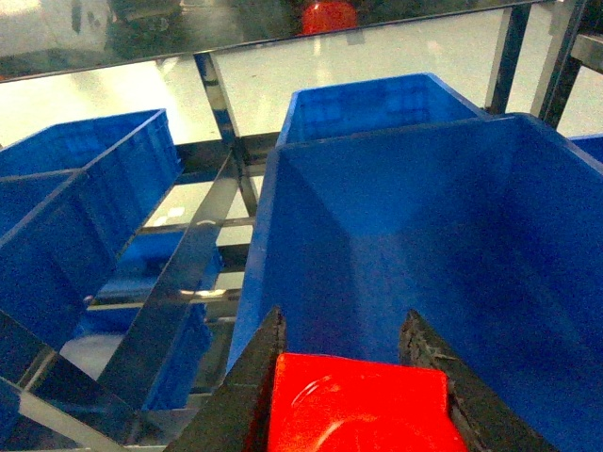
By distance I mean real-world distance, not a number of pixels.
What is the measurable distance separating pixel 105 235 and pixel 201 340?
0.437 metres

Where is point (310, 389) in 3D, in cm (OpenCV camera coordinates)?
(0.1, 2.7, 6.6)

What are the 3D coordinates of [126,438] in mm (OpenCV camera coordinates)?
(-193, 222, 404)

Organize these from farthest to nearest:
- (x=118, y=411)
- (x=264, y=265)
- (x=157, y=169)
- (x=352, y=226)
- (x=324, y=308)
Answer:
(x=157, y=169), (x=352, y=226), (x=324, y=308), (x=118, y=411), (x=264, y=265)

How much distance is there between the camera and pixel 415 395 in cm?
6.7

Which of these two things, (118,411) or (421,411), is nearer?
(421,411)

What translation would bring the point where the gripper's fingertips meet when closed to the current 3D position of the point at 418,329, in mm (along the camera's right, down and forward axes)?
(18, 0, -12)

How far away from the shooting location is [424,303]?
0.489 meters

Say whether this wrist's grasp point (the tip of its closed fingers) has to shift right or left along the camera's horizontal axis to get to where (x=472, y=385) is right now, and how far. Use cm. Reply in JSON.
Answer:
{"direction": "right", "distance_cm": 2.2}

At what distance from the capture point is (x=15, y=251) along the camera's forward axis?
0.444 metres

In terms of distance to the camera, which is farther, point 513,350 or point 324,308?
point 324,308

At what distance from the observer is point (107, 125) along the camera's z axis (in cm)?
97.7

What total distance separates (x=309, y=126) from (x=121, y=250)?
1.671 ft

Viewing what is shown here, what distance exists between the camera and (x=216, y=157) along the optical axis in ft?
3.286

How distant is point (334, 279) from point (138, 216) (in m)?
0.470

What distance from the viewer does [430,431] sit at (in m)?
0.063

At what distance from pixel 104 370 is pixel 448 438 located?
430 mm

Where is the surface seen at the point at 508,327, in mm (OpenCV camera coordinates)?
(241, 112, 443)

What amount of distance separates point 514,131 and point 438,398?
542mm

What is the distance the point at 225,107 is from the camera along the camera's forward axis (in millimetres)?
902

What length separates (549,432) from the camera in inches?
13.77

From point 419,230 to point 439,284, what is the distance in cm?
11.8

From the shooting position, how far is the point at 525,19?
0.773 metres

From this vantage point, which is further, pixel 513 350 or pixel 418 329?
pixel 513 350

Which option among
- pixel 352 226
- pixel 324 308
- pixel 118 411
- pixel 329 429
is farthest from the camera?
pixel 352 226

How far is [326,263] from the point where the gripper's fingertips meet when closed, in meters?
0.472

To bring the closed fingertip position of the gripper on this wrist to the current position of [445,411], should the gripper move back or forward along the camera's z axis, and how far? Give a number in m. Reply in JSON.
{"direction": "back", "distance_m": 0.036}
